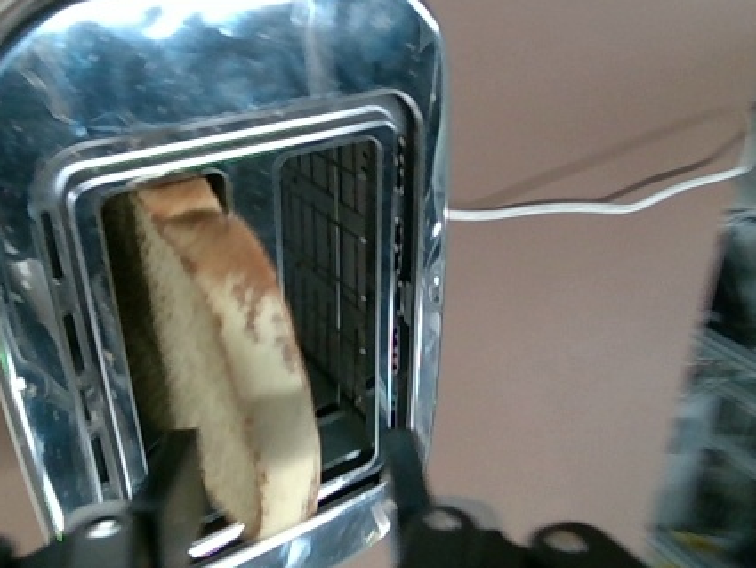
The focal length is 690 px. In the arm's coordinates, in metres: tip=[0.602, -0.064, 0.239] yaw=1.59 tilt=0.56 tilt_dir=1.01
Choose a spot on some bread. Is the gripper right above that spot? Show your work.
Bread: at (223, 353)
Going straight down, the gripper lands at: (257, 412)
Offset right in the picture ≈ -0.005 m
Offset up in the picture ≈ 0.015 m
Picture right, in the arm's axes = (cos(yaw), sin(yaw)) = (cos(1.59), sin(1.59)) = (-0.019, 1.000)
Picture up, in the arm's axes = (-sin(yaw), cos(yaw)) = (-1.000, -0.019)
Move = offset right * picture right + offset up * picture up = -0.005 * (-0.019, 1.000) + 0.015 * (-1.000, -0.019) = (-0.015, -0.005) m
New position = tip + move = (0.602, -0.064) + (-0.015, -0.005) = (0.587, -0.069) m
Distance to move = sqrt((-0.015)^2 + (-0.005)^2) = 0.016 m
Lined up (within 0.02 m)? 0.016 < 0.02, so yes
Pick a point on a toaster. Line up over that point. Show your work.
Toaster: at (193, 50)
Going straight down, the gripper lands at: (257, 412)
Offset right in the picture ≈ 0.004 m
Offset up in the picture ≈ 0.088 m
Picture right, in the arm's axes = (cos(yaw), sin(yaw)) = (cos(1.59), sin(1.59)) = (-0.019, 1.000)
Picture up, in the arm's axes = (-sin(yaw), cos(yaw)) = (-1.000, -0.019)
Move = offset right * picture right + offset up * picture up = 0.004 * (-0.019, 1.000) + 0.088 * (-1.000, -0.019) = (-0.088, 0.002) m
New position = tip + move = (0.602, -0.064) + (-0.088, 0.002) = (0.514, -0.062) m
Distance to move = sqrt((-0.088)^2 + 0.002^2) = 0.088 m
Already lined up (within 0.02 m)? 0.088 >= 0.02, so no
